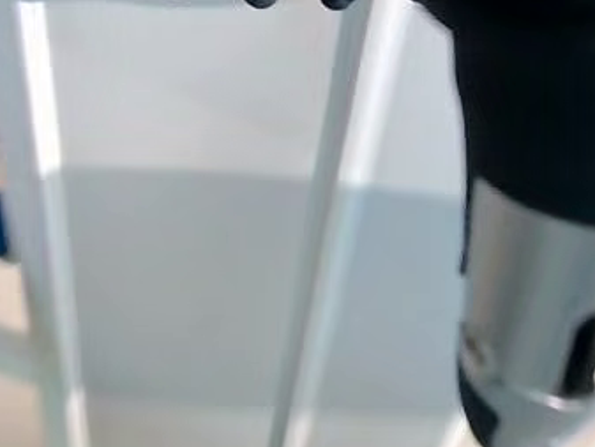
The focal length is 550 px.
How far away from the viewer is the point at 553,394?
73 mm

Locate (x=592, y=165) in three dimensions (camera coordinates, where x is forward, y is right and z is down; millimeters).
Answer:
(54, 29, -6)

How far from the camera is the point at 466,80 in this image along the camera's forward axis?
0.193 feet

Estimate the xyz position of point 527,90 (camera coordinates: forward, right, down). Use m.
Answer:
(0.053, 0.023, -0.013)

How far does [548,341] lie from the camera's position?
6.8 cm

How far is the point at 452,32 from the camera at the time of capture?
0.06 metres

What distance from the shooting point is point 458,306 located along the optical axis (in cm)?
20.2

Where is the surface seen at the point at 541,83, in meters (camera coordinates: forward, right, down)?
(0.052, 0.024, -0.014)

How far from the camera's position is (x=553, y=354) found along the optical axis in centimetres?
6.9

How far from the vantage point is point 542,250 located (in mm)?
62

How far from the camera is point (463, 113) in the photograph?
0.208 ft

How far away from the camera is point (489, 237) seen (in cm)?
6.7
